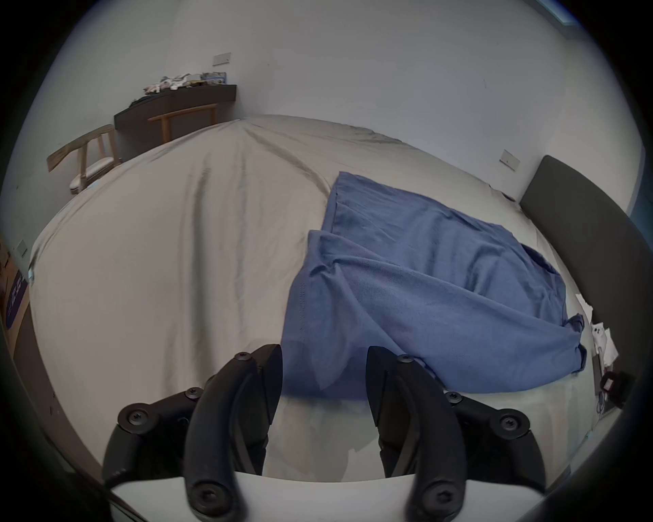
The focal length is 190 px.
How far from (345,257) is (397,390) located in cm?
13.6

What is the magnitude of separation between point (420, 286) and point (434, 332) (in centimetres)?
4.9

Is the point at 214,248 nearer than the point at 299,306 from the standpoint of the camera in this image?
No

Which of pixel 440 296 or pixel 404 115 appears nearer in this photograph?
pixel 440 296

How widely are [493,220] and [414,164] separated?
0.350 metres

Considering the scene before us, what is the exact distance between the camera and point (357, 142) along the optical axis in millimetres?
672

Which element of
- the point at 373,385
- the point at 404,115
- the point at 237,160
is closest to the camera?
the point at 373,385

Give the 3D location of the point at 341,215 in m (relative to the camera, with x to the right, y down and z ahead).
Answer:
(0.019, -0.062, 0.249)

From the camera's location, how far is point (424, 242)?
25.0cm

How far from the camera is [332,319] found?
153 mm

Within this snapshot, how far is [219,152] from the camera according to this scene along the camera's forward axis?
1.284 ft

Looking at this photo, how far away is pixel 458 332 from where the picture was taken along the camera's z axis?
151mm

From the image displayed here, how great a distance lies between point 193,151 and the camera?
1.290 feet

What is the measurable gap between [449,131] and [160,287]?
1.450 metres

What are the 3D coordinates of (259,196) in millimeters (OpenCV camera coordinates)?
(-100, -98, 267)

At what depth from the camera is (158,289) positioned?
13.7cm

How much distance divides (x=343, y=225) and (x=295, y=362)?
16.5cm

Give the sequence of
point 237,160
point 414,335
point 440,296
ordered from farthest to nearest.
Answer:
1. point 237,160
2. point 440,296
3. point 414,335

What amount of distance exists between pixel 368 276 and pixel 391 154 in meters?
0.669

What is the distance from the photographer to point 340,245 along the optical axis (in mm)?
201

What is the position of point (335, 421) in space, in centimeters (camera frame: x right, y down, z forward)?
(0.6, 11.1, 10.4)

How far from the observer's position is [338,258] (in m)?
0.188
